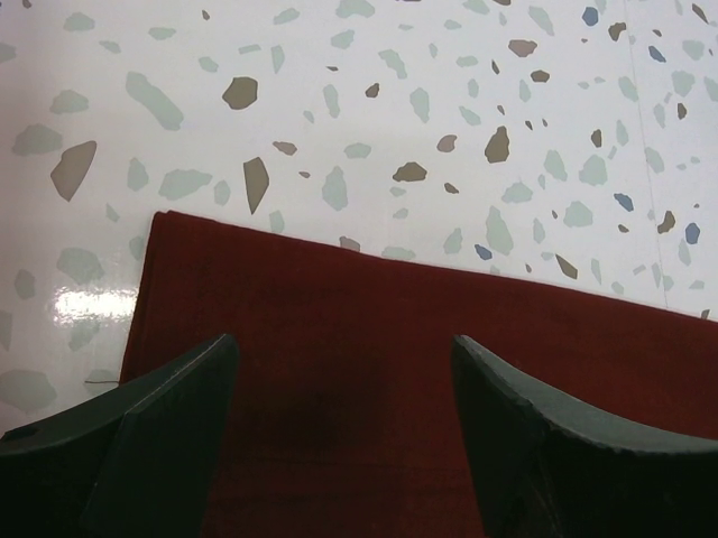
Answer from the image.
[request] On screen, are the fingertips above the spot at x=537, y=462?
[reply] Yes.
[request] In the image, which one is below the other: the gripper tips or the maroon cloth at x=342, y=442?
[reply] The maroon cloth at x=342, y=442.
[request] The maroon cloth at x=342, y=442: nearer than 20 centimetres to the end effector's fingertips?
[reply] Yes.
